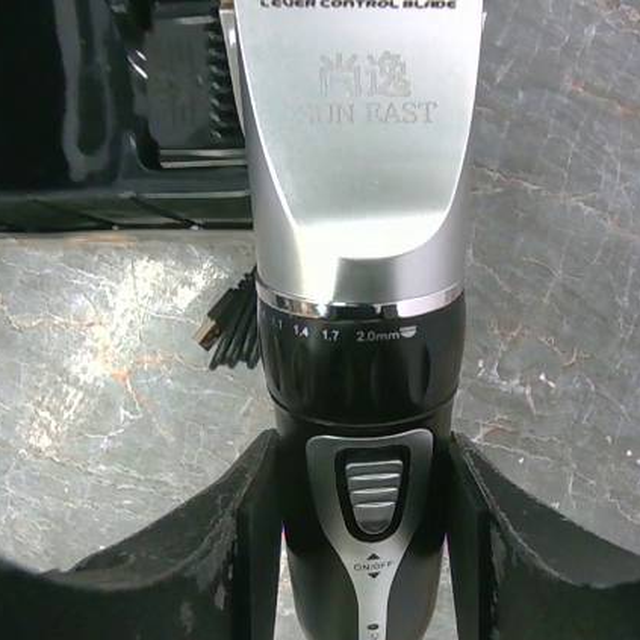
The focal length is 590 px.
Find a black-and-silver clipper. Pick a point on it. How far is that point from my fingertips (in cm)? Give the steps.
Where the fingertips would meet: pixel (367, 447), depth ≈ 14.9 cm
Black-and-silver clipper: pixel (359, 86), depth ≈ 8.6 cm
Ahead = object depth - fingertip depth = 8.6 - 14.9 = -6.3 cm
Right of the fingertips ≈ 0.0 cm
Down from the fingertips ≈ -6.1 cm
Distance = sqrt(ahead^2 + right^2 + down^2) = sqrt((-6.3)^2 + 0.0^2 + (-6.1)^2) = 8.8 cm
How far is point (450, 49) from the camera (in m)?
0.09
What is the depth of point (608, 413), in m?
0.29
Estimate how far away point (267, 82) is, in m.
0.09
